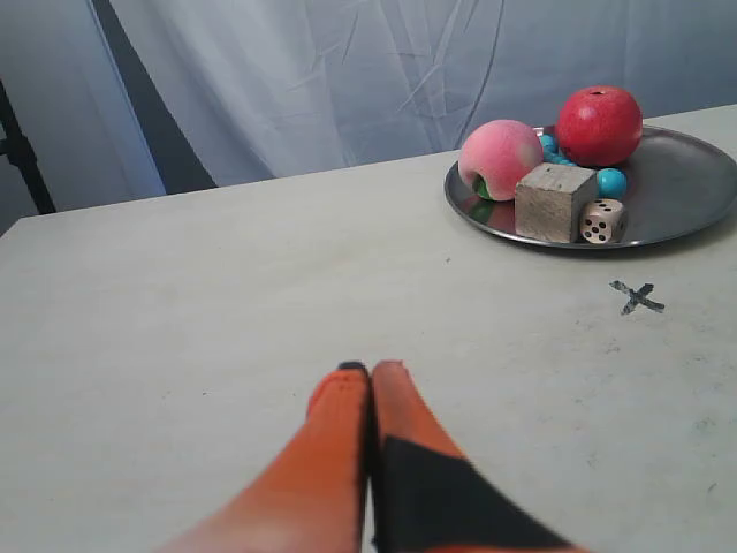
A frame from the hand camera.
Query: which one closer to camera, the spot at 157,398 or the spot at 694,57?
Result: the spot at 157,398
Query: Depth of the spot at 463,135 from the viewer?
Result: 83.6 cm
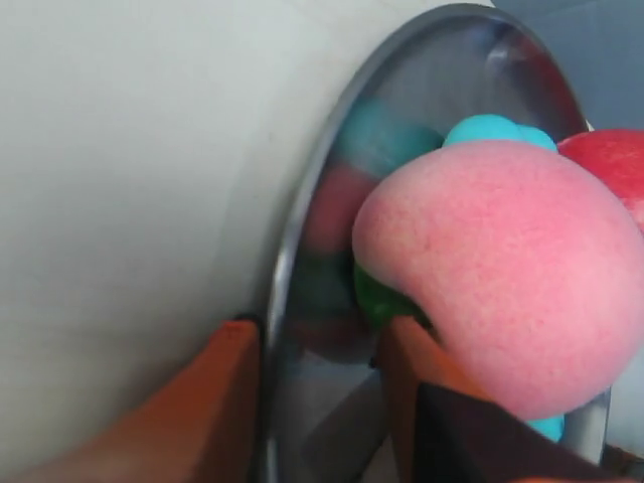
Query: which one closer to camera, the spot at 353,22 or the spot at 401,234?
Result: the spot at 401,234
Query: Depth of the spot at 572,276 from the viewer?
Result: 11.0 cm
